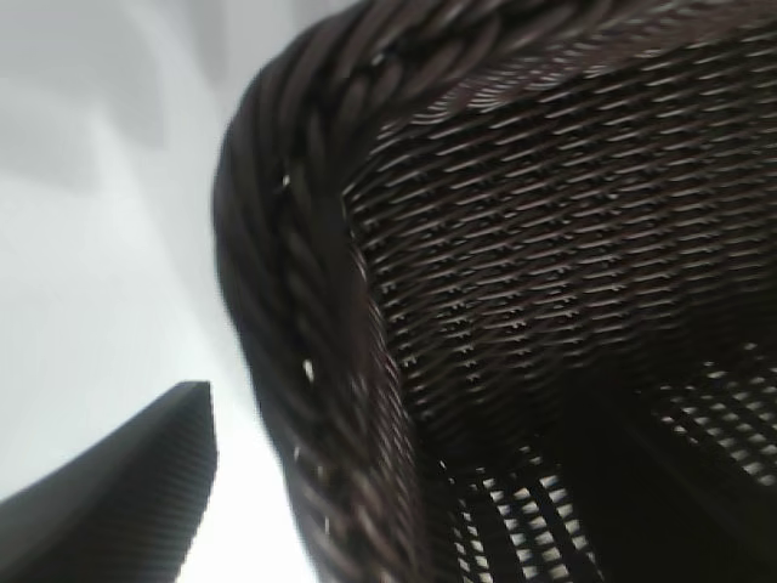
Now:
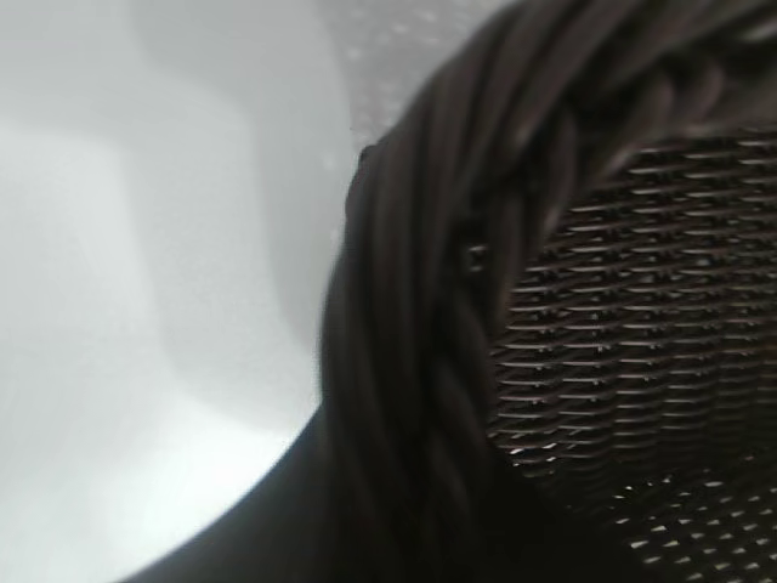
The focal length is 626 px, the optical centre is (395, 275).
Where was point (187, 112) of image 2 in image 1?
[163, 60]
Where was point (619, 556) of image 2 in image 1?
on the gripper
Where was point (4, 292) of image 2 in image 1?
[14, 247]
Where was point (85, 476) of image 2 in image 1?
[110, 421]
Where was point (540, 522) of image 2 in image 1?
on the gripper
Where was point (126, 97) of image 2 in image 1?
[105, 52]
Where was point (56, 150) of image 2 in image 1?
[46, 107]
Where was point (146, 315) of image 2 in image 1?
[148, 259]
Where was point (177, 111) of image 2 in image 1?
[153, 60]
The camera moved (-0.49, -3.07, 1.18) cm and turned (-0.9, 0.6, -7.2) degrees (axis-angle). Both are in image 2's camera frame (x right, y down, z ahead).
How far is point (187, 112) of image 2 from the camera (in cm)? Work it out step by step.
In image 1: (163, 60)
Lens distortion: small
With the camera's turn undone = (163, 60) rotated by (0.9, -0.6, 7.2) degrees = (184, 20)
Disparity in y = 20 - 112 = -92 px
Pixels from centre = 20 - 275 = -255 px
Depth = (focal length * move down - pixels from centre * move ahead) / disparity = (626 * (-3.07) - (-255) * 1.18) / (-92) = (-1921.82 - (-300.9)) / (-92) = -1620.92 / (-92) = 17.6 cm
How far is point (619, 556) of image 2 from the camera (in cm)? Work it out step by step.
In image 1: it moves with the camera, so can't triangulate
Estimated depth ~ 6.5 cm
